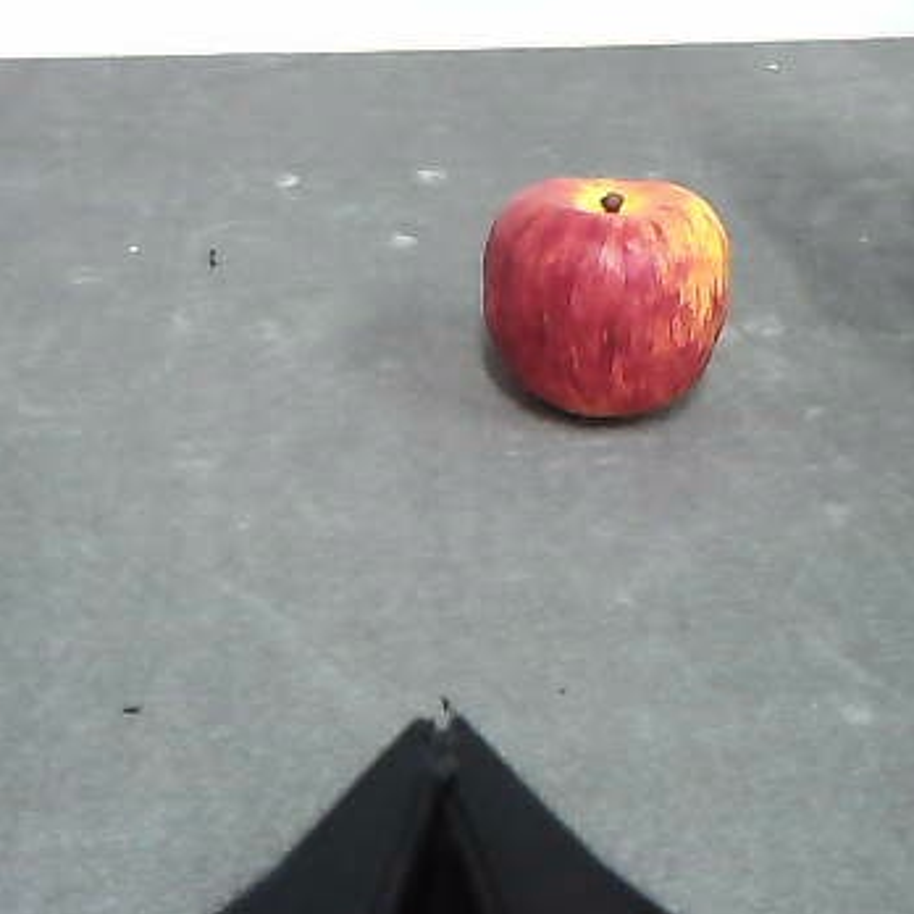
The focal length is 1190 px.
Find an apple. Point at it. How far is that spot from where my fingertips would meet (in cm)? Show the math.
Where the fingertips would meet: pixel (447, 803), depth ≈ 12.3 cm
Apple: pixel (602, 266), depth ≈ 33.8 cm
Ahead = object depth − fingertip depth = 33.8 − 12.3 = 21.5 cm
Right of the fingertips ≈ 4.6 cm
Down from the fingertips ≈ -10.1 cm
Distance = √(ahead² + right² + down²) = √(21.5² + 4.6² + (-10.1)²) = 24.2 cm
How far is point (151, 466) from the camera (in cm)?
35.6
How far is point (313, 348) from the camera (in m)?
0.41
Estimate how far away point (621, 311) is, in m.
0.34
